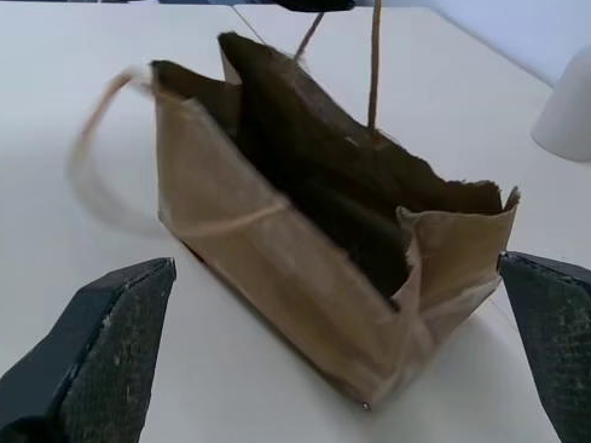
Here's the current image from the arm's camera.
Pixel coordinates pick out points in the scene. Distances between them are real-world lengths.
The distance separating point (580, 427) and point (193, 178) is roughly 23 cm.
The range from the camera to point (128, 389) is 7 cm.
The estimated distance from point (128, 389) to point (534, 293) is 7 cm.
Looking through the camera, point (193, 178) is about 27 cm away.
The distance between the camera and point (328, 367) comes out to 26 cm.
